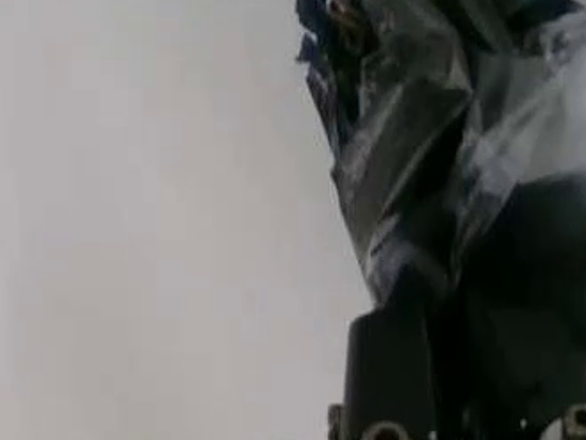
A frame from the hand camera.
Q: What's the distance from my viewpoint to pixel column 412, row 84, in m?
A: Roughly 0.114m from the viewpoint.
Q: Estimate the real-world distance between pixel column 323, row 218 and pixel column 412, row 84. Give it in m.
A: Roughly 0.082m in a straight line.
Q: How far off is pixel column 205, row 317 from pixel column 98, row 316, in m?
A: Around 0.085m.
Q: Which is farther out, pixel column 490, row 202 or pixel column 98, row 316?
A: Probably pixel column 98, row 316.
Q: Find the distance between pixel column 205, row 317 and the camera. Give it in m.
A: About 0.248m from the camera.
Q: How far does pixel column 323, row 218 lie from the point of view of this shot, in m?
A: Approximately 0.193m.
Q: Report the point-to-point distance between pixel column 86, row 79 and pixel column 490, row 202. Give it in m.
A: Somewhere around 0.209m.
Q: Depth to pixel column 177, row 264, please. Give it in m.
A: Around 0.253m.
